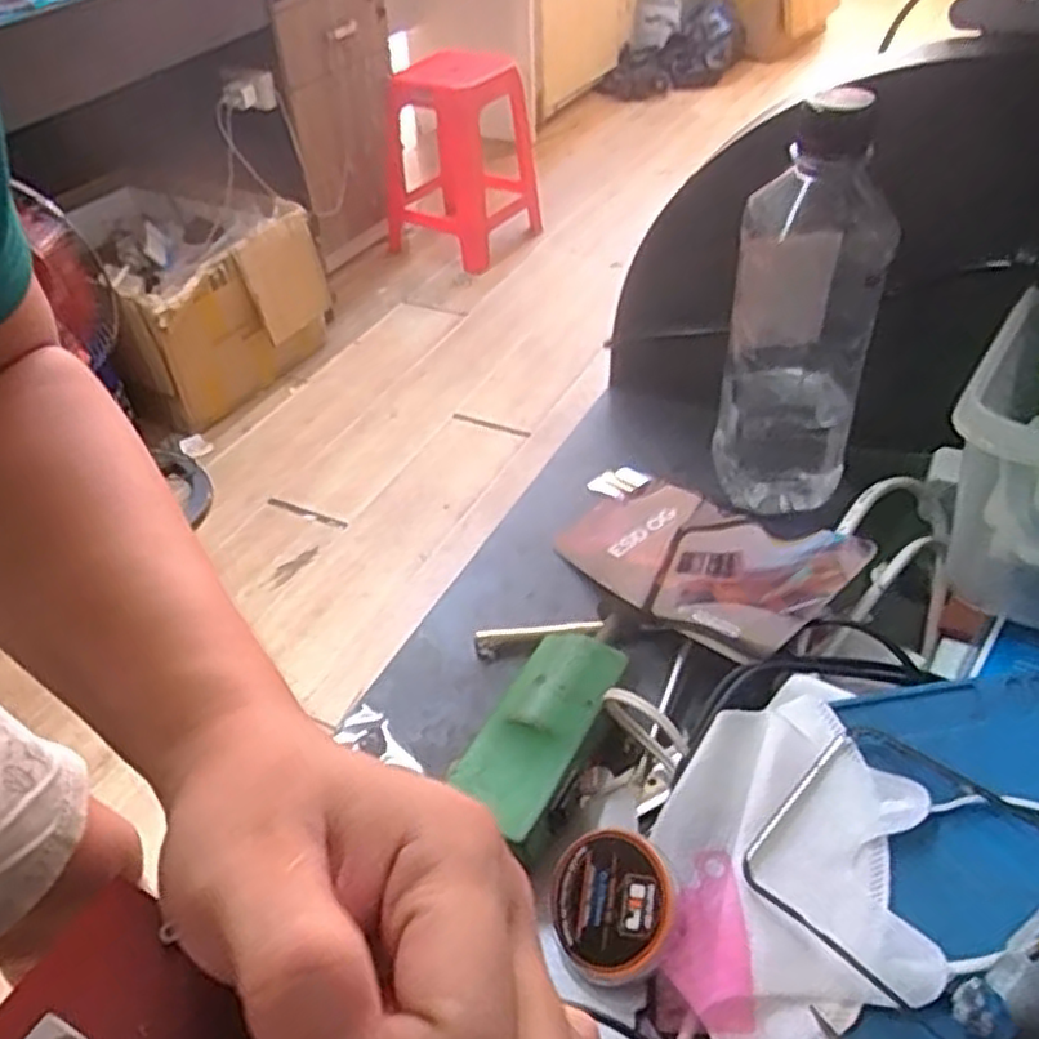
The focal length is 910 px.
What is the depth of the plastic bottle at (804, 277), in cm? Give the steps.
Opposite edges: (837, 86), (782, 515)
True span ≈ 20.6 cm
Span in the image = √((837 - 782)² + (515 - 86)²) = 433 px
Distance from the camera = focal length · true span / span in the image = 910 · 20.6 / 433 = 43.3 cm
